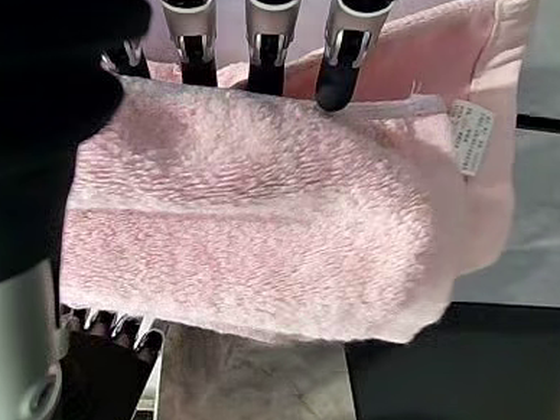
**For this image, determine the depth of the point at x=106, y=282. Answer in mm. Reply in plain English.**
The range from the camera to the point at x=106, y=282 is 189 mm.

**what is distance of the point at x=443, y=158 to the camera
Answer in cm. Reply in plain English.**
The point at x=443, y=158 appears at a camera distance of 20.3 cm.

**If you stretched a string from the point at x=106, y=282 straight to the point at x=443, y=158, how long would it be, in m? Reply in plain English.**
Going straight from the point at x=106, y=282 to the point at x=443, y=158 covers 0.153 m.

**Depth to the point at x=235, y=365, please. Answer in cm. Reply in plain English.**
In this image, the depth of the point at x=235, y=365 is roughly 35.9 cm.

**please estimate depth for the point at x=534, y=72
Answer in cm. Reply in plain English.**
The z-distance from the camera to the point at x=534, y=72 is 27.1 cm.

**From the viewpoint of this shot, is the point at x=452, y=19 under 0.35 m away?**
Yes

